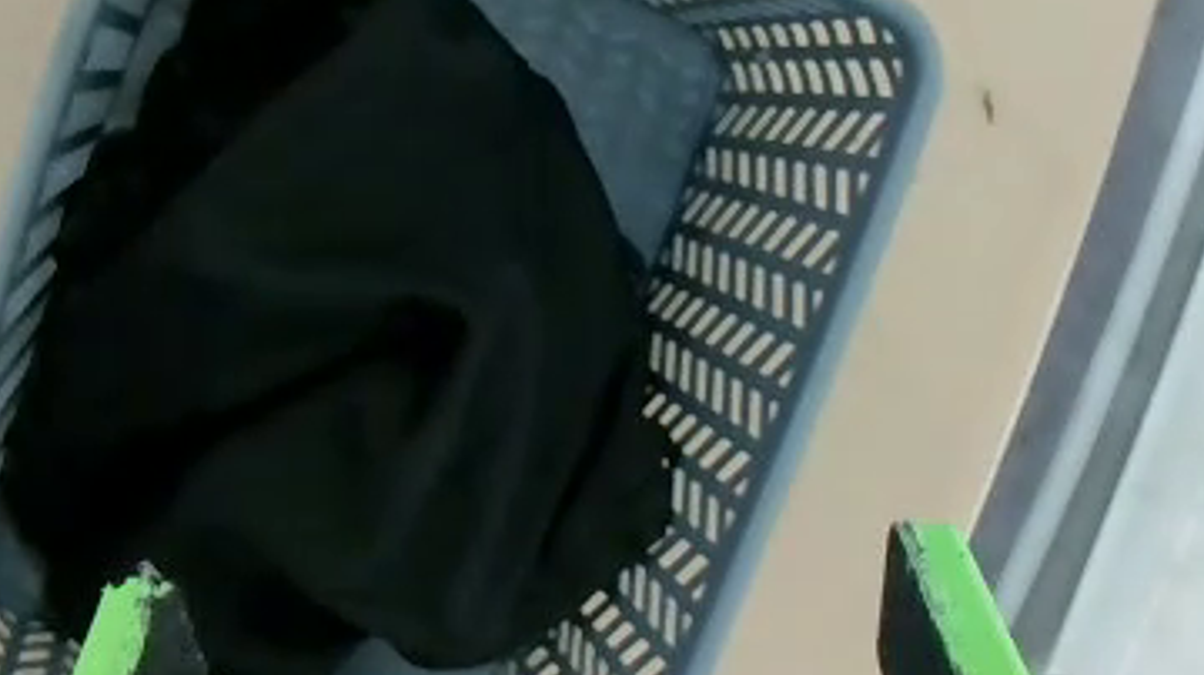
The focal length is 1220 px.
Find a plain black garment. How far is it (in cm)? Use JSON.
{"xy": [342, 329], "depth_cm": 30.9}
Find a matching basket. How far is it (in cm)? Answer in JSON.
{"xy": [804, 182], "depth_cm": 37.2}
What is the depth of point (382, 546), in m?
0.341
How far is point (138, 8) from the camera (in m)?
0.336
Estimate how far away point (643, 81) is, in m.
0.432
